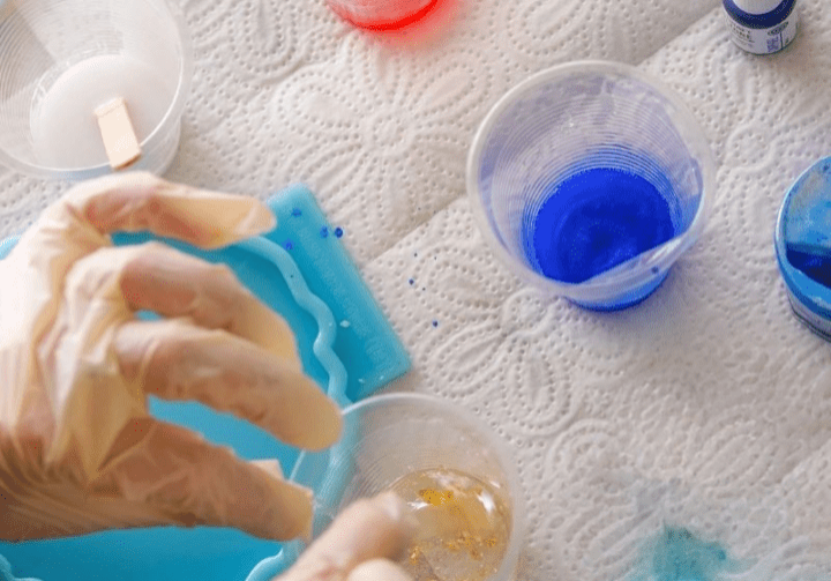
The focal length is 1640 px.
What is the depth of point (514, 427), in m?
0.496
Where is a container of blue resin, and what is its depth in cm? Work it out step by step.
Location: (590, 181)
Endpoints: (511, 89), (666, 274)
Size in pixels = √((666 - 511)² + (274 - 89)²) = 241 px
Real size ≈ 7.2 cm
Depth = focal length · real size / size in pixels = 1640 · 7.2 / 241 = 49.0 cm
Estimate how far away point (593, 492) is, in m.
0.490
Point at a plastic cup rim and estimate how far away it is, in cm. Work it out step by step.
Location: (603, 280)
Endpoints: (536, 74), (646, 282)
Size in pixels = √((646 - 536)² + (282 - 74)²) = 235 px
Real size ≈ 6.8 cm
Depth = focal length · real size / size in pixels = 1640 · 6.8 / 235 = 47.5 cm
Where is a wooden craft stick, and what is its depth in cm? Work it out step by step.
Location: (118, 133)
Endpoints: (110, 101), (126, 166)
Size in pixels = √((126 - 110)² + (166 - 101)²) = 67 px
Real size ≈ 2.1 cm
Depth = focal length · real size / size in pixels = 1640 · 2.1 / 67 = 51.4 cm
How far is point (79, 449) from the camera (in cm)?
40.6
